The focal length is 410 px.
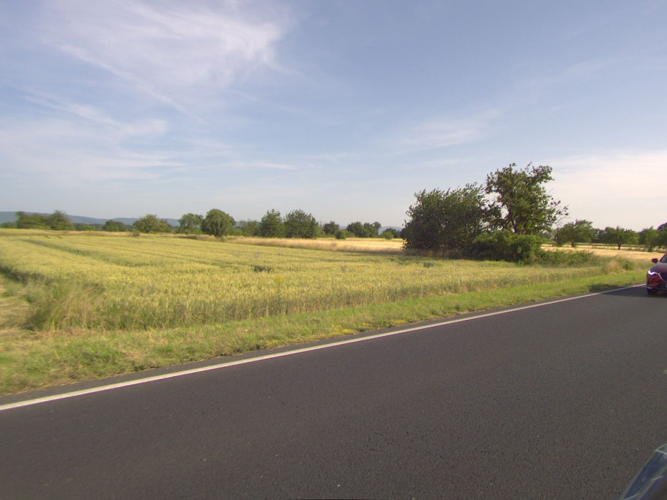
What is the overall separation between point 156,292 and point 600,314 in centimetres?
1083

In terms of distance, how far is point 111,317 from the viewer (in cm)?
864

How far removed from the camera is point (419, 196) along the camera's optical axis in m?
46.2

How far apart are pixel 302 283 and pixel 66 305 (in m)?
7.05

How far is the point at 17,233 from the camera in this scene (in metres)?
63.4

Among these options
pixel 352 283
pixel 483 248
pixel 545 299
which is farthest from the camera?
pixel 483 248

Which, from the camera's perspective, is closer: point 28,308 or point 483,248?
point 28,308

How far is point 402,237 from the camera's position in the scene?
4871 cm

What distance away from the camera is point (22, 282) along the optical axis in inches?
606

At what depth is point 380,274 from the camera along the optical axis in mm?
17687

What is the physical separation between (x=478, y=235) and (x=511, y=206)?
13.4 feet

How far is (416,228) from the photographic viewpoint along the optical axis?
150ft

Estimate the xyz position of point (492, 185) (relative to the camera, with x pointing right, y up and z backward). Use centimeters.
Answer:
(1580, 617, -4081)

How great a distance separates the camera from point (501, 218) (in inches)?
1555

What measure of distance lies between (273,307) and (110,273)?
753 centimetres

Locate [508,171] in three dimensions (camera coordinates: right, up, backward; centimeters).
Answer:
(1468, 631, -3452)

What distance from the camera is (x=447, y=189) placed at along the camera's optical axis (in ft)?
150

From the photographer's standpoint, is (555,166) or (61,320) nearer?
(61,320)

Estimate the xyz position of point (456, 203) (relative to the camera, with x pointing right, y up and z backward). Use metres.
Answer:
(12.74, 4.61, -42.74)

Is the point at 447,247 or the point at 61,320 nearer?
the point at 61,320

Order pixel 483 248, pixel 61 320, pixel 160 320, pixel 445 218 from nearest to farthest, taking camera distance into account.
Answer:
pixel 61 320
pixel 160 320
pixel 483 248
pixel 445 218

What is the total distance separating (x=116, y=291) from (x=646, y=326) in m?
11.9

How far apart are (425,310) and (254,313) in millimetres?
4209
